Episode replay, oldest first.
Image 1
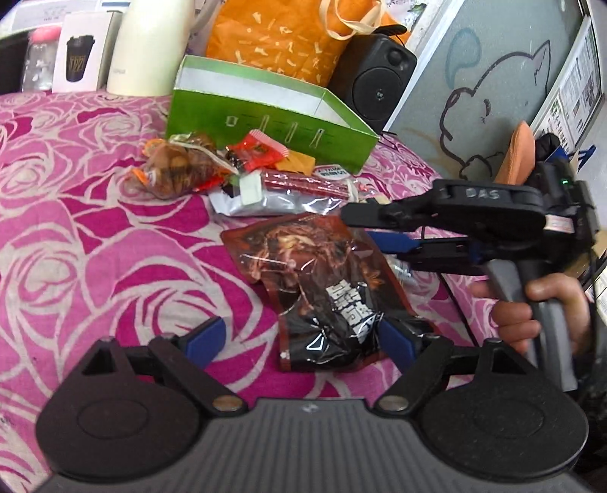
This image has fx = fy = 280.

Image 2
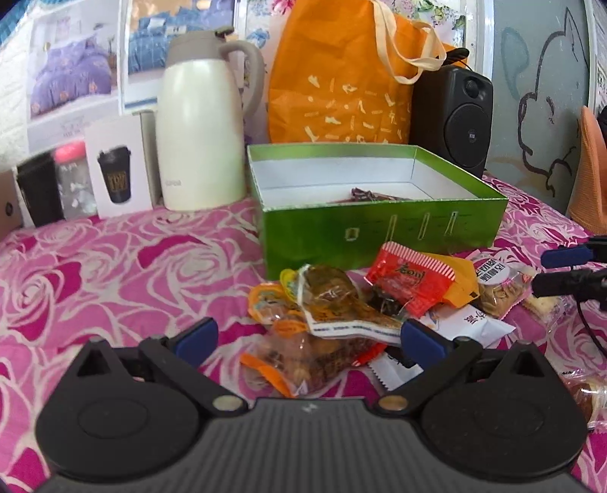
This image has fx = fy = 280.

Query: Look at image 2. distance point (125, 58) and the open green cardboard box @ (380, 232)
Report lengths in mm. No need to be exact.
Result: 461 millimetres
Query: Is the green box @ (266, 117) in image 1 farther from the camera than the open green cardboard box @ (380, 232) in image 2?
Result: Yes
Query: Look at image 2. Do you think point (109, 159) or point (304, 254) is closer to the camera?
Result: Point (304, 254)
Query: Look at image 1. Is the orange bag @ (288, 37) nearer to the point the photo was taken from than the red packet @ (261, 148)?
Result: No
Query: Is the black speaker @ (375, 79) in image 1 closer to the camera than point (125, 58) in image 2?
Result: No
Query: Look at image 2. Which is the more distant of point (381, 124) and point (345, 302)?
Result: Point (381, 124)
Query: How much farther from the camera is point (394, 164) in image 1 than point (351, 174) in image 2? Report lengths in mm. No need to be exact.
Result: 99 millimetres
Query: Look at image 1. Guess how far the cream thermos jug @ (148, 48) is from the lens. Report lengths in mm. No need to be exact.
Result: 283 millimetres
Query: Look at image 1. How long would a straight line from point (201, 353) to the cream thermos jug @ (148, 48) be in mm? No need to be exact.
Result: 435 millimetres
